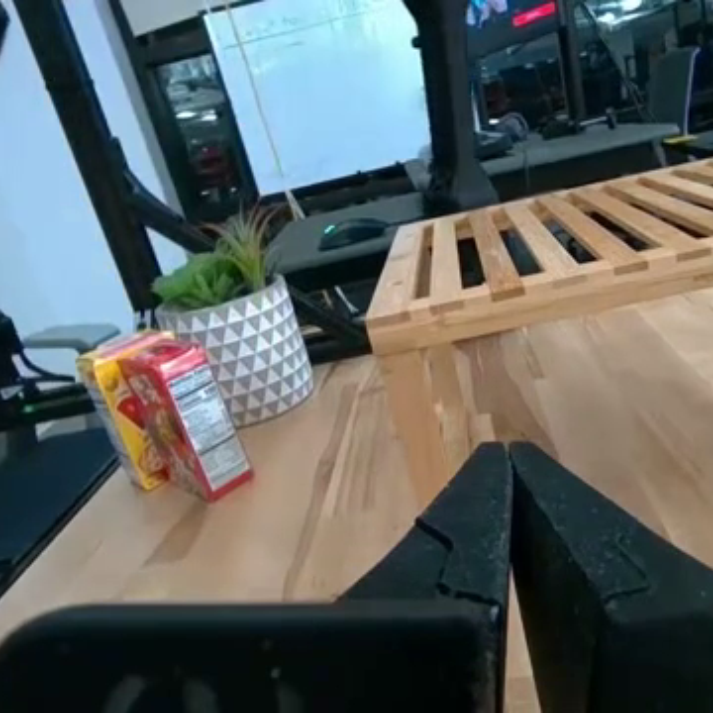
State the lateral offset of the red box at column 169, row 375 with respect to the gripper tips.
It's 22.5 cm to the left.
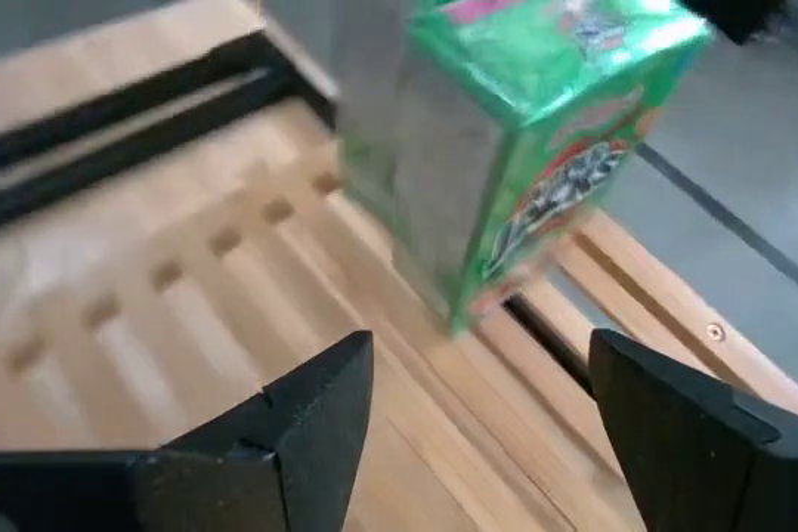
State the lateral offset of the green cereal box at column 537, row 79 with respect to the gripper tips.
It's 1.0 cm to the right.
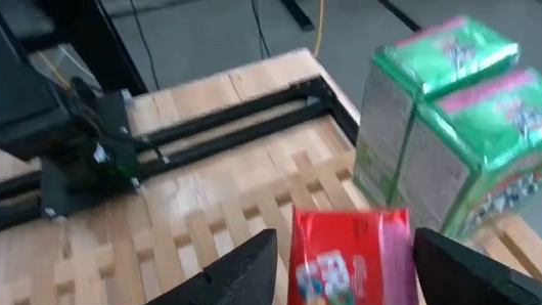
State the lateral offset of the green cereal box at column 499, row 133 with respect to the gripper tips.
It's 6.5 cm to the right.
